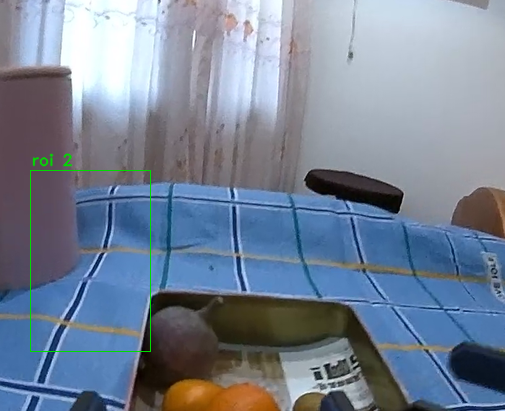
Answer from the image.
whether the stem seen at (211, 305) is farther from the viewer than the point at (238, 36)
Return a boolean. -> false
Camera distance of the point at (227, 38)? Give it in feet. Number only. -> 5.5
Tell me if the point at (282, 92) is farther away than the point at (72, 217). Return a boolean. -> true
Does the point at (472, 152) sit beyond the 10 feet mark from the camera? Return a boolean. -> false
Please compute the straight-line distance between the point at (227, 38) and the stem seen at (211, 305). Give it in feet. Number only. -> 5.5
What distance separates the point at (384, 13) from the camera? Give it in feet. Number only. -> 7.7
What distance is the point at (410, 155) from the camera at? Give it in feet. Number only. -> 8.1
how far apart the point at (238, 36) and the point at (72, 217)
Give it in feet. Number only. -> 5.4
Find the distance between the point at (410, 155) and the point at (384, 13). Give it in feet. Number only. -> 3.4
